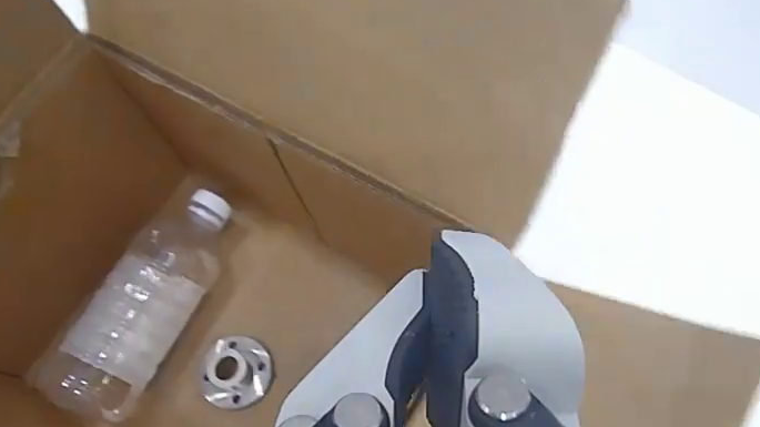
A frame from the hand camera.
Query: How far into the scene is the white cap @ (208, 203), counting from the camera, in mm? Tell me briefly.
Result: Approximately 409 millimeters.
Query: How broad is the bottle @ (119, 342), in mm? Tell me briefly.
Result: It measures about 63 millimeters.
Query: Say how far the bottle @ (119, 342) is from the white cap @ (208, 203). Give it in mm. Tell me briefly.
Result: approx 118 millimeters
Query: Check the length of the bottle @ (119, 342). Give it in mm. Tell me briefly.
Result: About 185 millimeters.
